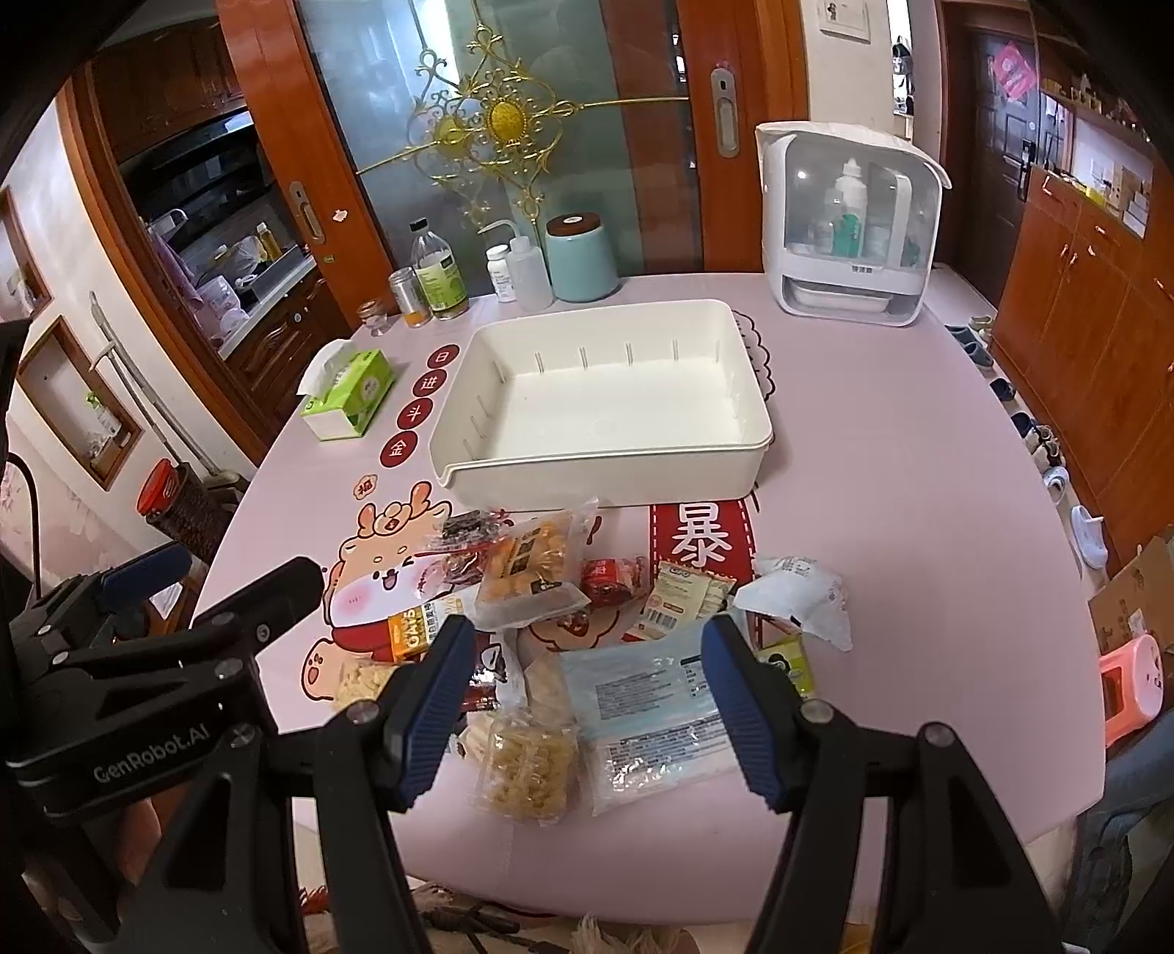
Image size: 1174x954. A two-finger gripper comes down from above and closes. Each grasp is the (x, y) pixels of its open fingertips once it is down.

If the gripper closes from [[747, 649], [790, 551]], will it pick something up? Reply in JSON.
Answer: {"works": true}

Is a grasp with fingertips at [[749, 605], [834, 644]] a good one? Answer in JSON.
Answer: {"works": false, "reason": "too_narrow"}

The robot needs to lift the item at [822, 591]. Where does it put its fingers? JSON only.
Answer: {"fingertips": [[763, 649], [803, 556]]}

